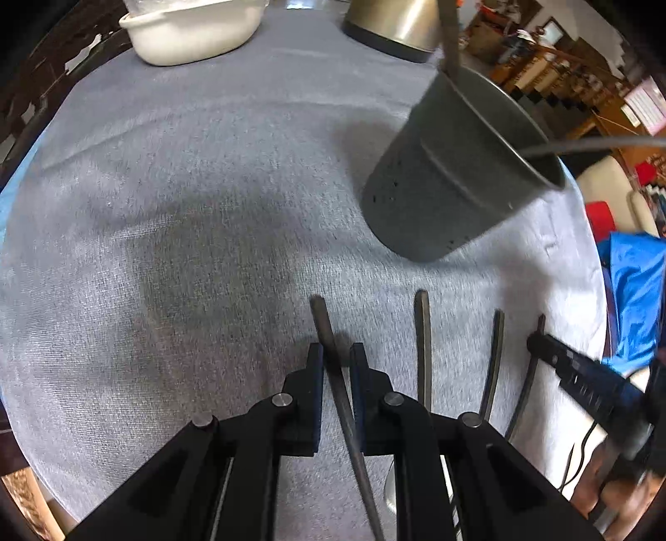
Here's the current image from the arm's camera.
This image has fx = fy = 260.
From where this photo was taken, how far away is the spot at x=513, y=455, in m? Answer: From the viewpoint of this photo, the spot at x=513, y=455 is 0.04 m away.
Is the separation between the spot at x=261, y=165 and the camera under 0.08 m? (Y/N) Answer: N
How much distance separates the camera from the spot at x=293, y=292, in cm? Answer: The distance from the camera to the spot at x=293, y=292 is 13 cm.
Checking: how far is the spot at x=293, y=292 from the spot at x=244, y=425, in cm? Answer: Between the spot at x=293, y=292 and the spot at x=244, y=425, the distance is 8 cm.
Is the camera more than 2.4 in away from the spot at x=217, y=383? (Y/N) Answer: Y
